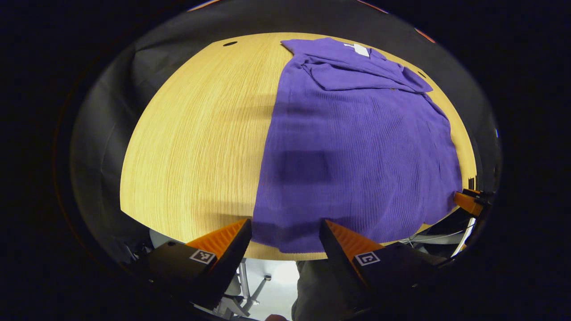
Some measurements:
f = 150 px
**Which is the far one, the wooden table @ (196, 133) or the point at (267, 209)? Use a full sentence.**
Of the wooden table @ (196, 133) and the point at (267, 209), the camera is farther from the wooden table @ (196, 133).

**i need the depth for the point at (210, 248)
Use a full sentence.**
Seen from the camera, the point at (210, 248) lies at a depth of 7.8 cm.

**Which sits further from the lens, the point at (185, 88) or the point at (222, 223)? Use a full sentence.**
Of the point at (222, 223) and the point at (185, 88), the more remote from the camera is the point at (185, 88).

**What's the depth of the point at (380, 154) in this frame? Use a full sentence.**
The z-distance from the camera to the point at (380, 154) is 15.5 cm.

